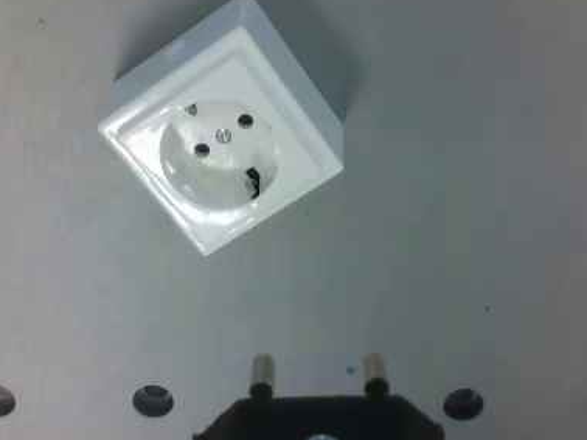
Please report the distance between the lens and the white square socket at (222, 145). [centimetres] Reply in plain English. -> Maybe 33.3 cm.
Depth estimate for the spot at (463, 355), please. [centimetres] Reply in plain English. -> 41.5 cm or so.
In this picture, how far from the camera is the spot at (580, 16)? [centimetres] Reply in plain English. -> That's 34.7 cm.
